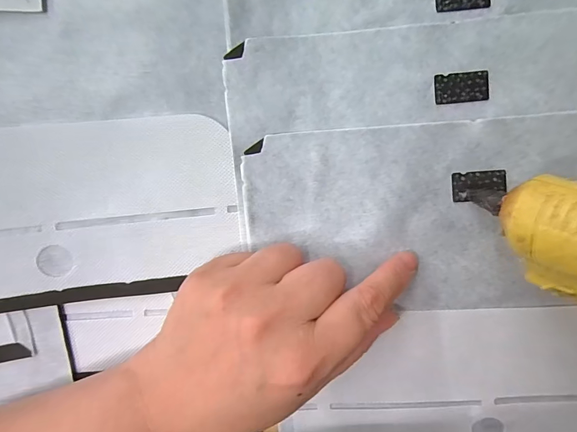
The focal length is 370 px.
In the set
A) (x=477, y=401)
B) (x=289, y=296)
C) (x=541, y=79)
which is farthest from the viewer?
(x=477, y=401)

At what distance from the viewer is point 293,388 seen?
6.33 inches

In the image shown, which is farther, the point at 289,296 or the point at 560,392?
the point at 560,392

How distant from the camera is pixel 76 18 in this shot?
0.187m

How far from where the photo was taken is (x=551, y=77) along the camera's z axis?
0.192 meters

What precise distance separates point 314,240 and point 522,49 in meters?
0.153

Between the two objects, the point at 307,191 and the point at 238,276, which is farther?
the point at 307,191

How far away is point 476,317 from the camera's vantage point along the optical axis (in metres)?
0.209

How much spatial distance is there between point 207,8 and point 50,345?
8.14 inches

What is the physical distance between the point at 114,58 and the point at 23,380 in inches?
7.42

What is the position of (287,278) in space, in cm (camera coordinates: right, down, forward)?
(-0.1, 2.9, 18.0)

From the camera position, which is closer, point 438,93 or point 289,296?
point 289,296

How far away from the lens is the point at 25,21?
0.603ft

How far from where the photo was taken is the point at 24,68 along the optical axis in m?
0.188

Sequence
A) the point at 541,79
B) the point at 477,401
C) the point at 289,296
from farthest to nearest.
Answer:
the point at 477,401 → the point at 541,79 → the point at 289,296

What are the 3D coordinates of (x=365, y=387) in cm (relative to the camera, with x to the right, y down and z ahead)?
(4.4, 9.9, 22.1)

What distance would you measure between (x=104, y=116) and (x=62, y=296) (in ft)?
0.344

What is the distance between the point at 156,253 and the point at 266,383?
0.313 ft

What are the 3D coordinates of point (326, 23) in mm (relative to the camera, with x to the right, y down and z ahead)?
(21, -106, 197)

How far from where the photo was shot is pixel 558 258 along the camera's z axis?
150 mm

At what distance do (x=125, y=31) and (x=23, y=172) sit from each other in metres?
0.093

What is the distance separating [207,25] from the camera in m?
0.193

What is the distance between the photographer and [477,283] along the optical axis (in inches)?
8.10
